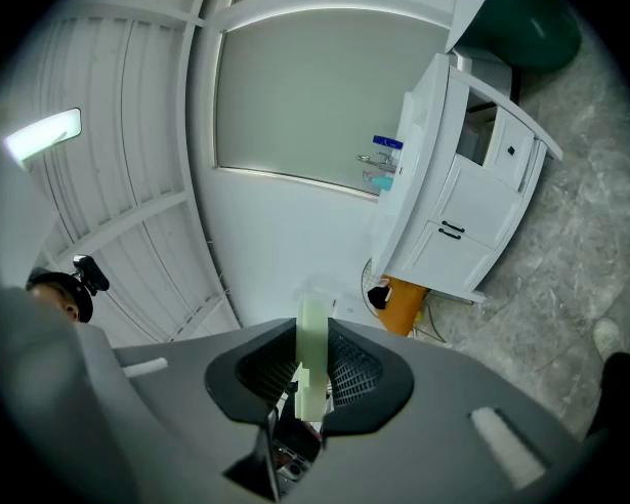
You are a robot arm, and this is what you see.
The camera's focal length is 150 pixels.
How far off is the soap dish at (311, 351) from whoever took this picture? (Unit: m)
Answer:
0.09
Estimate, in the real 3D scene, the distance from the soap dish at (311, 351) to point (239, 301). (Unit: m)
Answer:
3.10
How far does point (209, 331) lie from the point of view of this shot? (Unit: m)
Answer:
2.50
